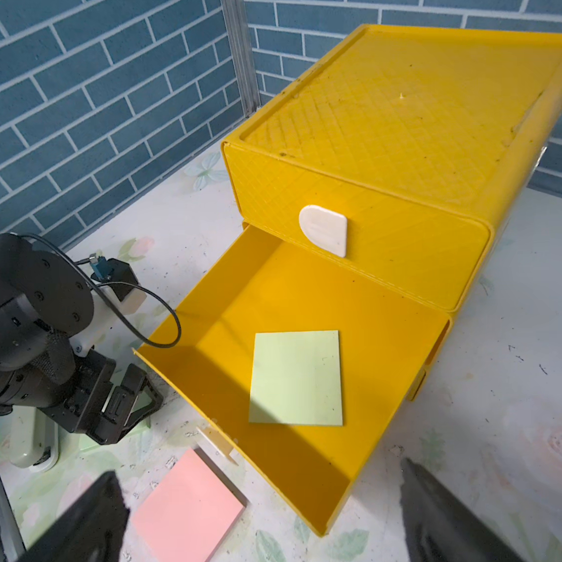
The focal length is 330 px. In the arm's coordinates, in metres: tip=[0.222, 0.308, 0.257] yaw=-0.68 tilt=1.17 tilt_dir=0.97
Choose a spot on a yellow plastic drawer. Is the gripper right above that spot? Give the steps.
Yellow plastic drawer: pixel (273, 288)
Going straight down, the gripper lands at: (309, 552)
Offset right in the image ≈ -0.011 m
Offset up in the image ≈ 0.200 m
Image right, in the arm's axes = (cos(yaw), sin(yaw)) = (cos(-0.68), sin(-0.68)) = (0.778, -0.629)
Image up, in the arm's axes = (-sin(yaw), cos(yaw)) = (0.629, 0.778)
Move = offset right * image right + offset up * image up = -0.011 * (0.778, -0.629) + 0.200 * (0.629, 0.778) = (0.117, 0.163) m
Target = tip + move = (0.222, 0.308) + (0.117, 0.163) = (0.339, 0.471) m
Distance to move = sqrt(0.117^2 + 0.163^2) = 0.201 m
Lined up (within 0.02 m)? 0.201 >= 0.02, so no
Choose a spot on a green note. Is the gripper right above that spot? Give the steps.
Green note: pixel (296, 362)
Going straight down, the gripper lands at: (309, 552)
Offset right in the image ≈ 0.007 m (as if seen from straight overhead; perspective puts the point's pixel left of the landing spot)
Offset up in the image ≈ 0.122 m
Image right, in the arm's axes = (cos(yaw), sin(yaw)) = (cos(-0.68), sin(-0.68)) = (0.778, -0.629)
Image up, in the arm's axes = (-sin(yaw), cos(yaw)) = (0.629, 0.778)
Move = offset right * image right + offset up * image up = 0.007 * (0.778, -0.629) + 0.122 * (0.629, 0.778) = (0.082, 0.091) m
Target = tip + move = (0.222, 0.308) + (0.082, 0.091) = (0.304, 0.399) m
Distance to move = sqrt(0.082^2 + 0.091^2) = 0.122 m
Lined up (within 0.02 m)? 0.122 >= 0.02, so no
